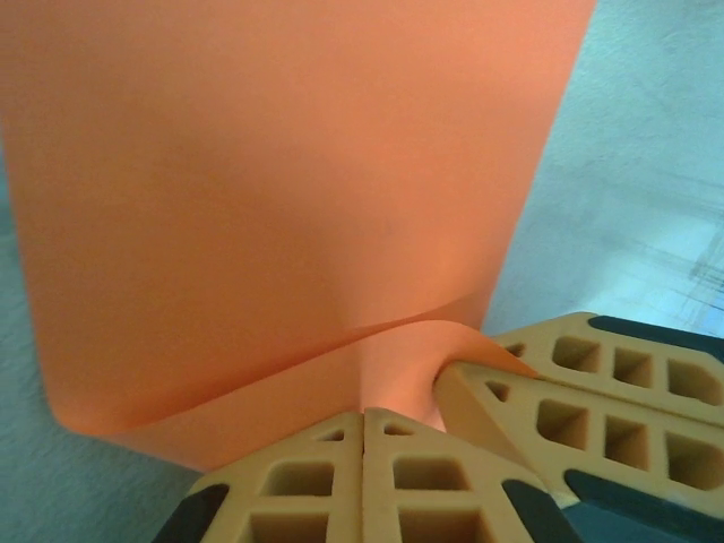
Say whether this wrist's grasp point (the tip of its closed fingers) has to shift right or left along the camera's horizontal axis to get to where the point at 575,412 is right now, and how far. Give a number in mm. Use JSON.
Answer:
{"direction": "right", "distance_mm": 47}

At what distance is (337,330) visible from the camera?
0.269ft

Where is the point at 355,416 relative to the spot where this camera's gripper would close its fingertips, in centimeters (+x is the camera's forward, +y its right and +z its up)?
(-0.8, -0.1, 0.5)

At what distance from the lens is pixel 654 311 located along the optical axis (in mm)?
288

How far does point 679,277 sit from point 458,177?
0.960 ft

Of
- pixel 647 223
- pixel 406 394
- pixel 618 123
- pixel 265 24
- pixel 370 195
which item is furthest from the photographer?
pixel 647 223

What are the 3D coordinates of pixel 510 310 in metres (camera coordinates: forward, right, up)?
(0.134, 0.047, -0.013)

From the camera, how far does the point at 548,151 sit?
109mm

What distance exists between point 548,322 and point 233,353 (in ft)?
0.28

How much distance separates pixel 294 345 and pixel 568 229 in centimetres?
10.2

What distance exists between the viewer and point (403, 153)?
0.07 m

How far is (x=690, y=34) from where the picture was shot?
13.9 cm

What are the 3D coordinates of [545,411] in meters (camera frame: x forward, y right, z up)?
(0.099, 0.042, -0.032)

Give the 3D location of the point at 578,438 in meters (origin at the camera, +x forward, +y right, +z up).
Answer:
(0.091, 0.046, -0.035)

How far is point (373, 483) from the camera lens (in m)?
0.06

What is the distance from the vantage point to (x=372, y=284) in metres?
0.08

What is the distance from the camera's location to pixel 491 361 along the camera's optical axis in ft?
0.35

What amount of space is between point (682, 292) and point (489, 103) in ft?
1.11

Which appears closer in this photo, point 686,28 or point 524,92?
point 524,92

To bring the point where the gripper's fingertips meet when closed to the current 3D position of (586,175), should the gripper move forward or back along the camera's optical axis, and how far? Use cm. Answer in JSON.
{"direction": "forward", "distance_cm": 3.7}

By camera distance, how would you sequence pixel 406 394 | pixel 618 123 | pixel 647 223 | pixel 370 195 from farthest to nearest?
pixel 647 223, pixel 618 123, pixel 406 394, pixel 370 195

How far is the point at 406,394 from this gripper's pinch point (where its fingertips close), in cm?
1.7

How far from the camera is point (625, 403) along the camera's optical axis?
0.312ft

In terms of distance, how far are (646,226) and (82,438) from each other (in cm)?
21.9

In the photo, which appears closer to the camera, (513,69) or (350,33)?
(350,33)

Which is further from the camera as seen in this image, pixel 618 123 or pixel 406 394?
pixel 618 123

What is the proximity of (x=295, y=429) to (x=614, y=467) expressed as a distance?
0.199ft
